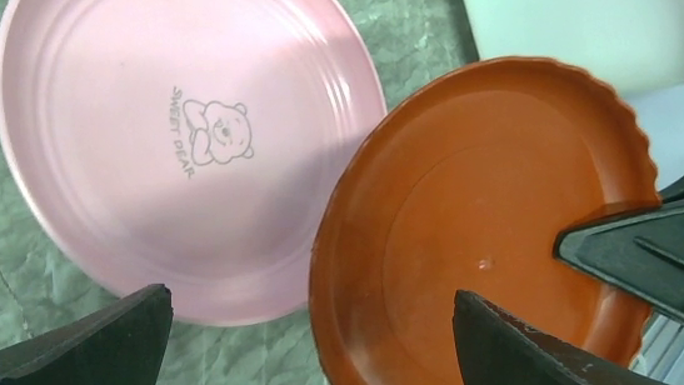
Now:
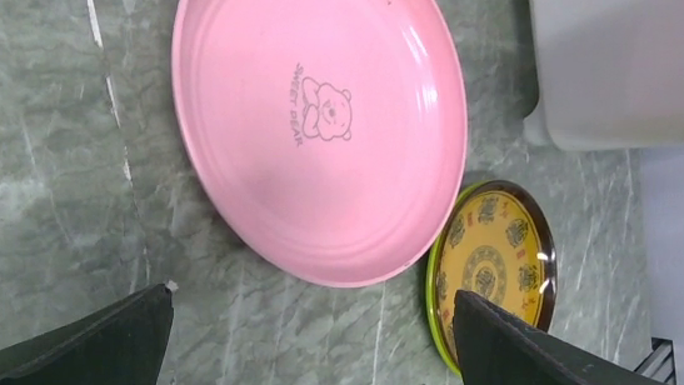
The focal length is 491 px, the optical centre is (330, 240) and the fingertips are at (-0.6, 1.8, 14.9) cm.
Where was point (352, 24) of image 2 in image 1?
[235, 30]
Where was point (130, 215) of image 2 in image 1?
[0, 292]
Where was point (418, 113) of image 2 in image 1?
[332, 110]
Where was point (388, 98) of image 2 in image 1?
[292, 101]
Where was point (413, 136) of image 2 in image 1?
[329, 137]
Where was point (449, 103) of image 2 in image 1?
[364, 92]
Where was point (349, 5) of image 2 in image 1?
[228, 10]
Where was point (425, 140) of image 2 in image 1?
[344, 138]
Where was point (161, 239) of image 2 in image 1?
[43, 309]
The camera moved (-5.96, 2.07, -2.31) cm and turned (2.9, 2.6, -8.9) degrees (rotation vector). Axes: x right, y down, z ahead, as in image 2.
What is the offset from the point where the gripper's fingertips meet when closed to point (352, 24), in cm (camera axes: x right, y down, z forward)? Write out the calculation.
Match in image 1: (235, 30)
Lens distortion: small
Corrected for the turn = (235, 30) rotated by (-2.9, -2.6, 8.9) degrees = (245, 44)
Shift in x = 245 − 352 = -107 px
Pixels from centre = 245 − 330 = -85 px
Depth = (focal length × move right − pixels from centre × move ahead) / shift = (491 × (-5.96) − (-85) × (-2.31)) / (-107) = (-2926.36 − 196.35) / (-107) = -3122.71 / (-107) = 29.2 cm
Right of the camera = (x − centre x) × depth / focal length = (352 − 330) × 29.2 / 491 = 1.3 cm
Down from the camera = (y − centre y) × depth / focal length = (24 − 240) × 29.2 / 491 = -12.8 cm
Offset = (right, down, depth) − fingertips = (1.3, -12.8, 29.2) − (-0.6, 1.8, 14.9) = (1.9, -14.6, 14.3) cm
If I closed now, would that point be between the fingertips? no
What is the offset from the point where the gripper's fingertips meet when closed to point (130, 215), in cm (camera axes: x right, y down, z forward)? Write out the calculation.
Match in image 1: (0, 292)
Lens distortion: small
Corrected for the turn = (0, 292) rotated by (-2.9, -2.6, 8.9) degrees = (-41, 264)
Shift in x = -41 − 130 = -171 px
Pixels from centre = -41 − 330 = -371 px
Depth = (focal length × move right − pixels from centre × move ahead) / shift = (491 × (-5.96) − (-371) × (-2.31)) / (-171) = (-2926.36 − 857.01) / (-171) = -3783.37 / (-171) = 22.1 cm
Right of the camera = (x − centre x) × depth / focal length = (130 − 330) × 22.1 / 491 = -9.0 cm
Down from the camera = (y − centre y) × depth / focal length = (215 − 240) × 22.1 / 491 = -1.1 cm
Offset = (right, down, depth) − fingertips = (-9.0, -1.1, 22.1) − (-0.6, 1.8, 14.9) = (-8.4, -2.9, 7.2) cm
If I closed now, would that point be between the fingertips? no
